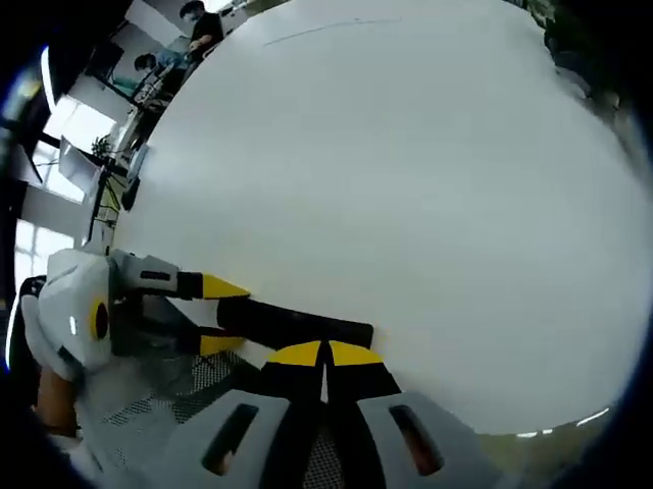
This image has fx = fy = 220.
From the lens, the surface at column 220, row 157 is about 0.26 metres away.
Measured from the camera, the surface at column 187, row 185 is 0.28 metres away.
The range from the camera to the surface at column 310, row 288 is 0.18 metres.
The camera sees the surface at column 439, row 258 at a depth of 0.14 metres.
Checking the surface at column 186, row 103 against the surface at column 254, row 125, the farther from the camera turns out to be the surface at column 186, row 103.
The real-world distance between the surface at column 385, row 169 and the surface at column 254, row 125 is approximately 0.19 metres.
